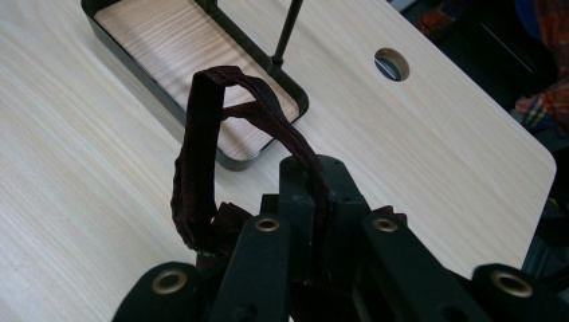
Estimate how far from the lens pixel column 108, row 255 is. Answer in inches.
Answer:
8.3 inches.
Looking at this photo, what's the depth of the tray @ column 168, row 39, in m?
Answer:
0.274 metres.
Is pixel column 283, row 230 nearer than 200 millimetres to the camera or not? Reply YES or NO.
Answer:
YES.
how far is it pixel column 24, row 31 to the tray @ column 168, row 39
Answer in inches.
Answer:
4.6 inches.
